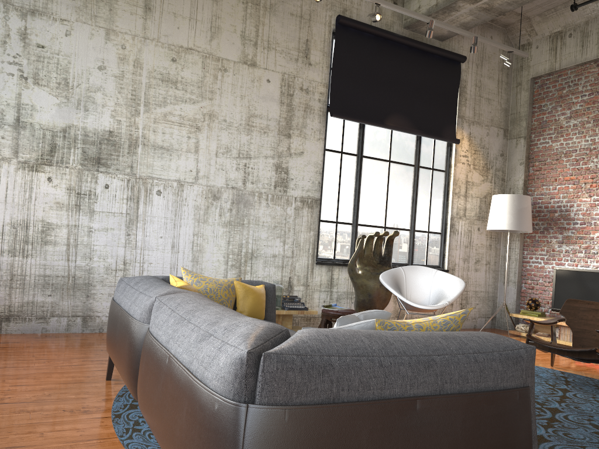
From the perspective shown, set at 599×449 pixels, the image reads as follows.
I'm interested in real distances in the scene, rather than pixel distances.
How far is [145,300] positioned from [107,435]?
78 cm

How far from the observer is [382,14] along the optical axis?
25.7 feet

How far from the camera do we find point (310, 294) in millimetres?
7338

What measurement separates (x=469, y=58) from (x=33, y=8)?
6.53m

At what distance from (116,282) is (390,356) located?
4976mm

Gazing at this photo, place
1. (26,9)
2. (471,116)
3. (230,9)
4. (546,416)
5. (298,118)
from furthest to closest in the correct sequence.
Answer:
(471,116), (298,118), (230,9), (26,9), (546,416)

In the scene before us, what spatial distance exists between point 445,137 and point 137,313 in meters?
6.58

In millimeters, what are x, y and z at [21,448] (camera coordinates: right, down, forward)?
(-1434, 1067, 2672)

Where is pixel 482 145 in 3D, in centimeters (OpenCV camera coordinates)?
(315, -165, 890)

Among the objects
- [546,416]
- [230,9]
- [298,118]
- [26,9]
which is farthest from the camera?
[298,118]

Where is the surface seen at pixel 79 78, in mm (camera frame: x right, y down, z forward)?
(-2482, -1845, 5859)

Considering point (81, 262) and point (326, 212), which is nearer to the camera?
point (81, 262)

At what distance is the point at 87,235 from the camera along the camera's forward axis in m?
5.93

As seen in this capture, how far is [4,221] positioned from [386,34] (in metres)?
5.71

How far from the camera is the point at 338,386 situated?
1.62 m

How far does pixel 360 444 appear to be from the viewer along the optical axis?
5.31ft

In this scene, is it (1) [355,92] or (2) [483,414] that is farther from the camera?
(1) [355,92]

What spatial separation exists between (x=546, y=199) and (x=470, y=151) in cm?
146

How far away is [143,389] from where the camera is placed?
2.45 meters

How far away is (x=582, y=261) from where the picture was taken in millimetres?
7937

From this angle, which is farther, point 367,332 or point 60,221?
point 60,221

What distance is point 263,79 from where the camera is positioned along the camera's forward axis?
6.93 m

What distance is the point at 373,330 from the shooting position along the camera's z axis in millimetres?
1935
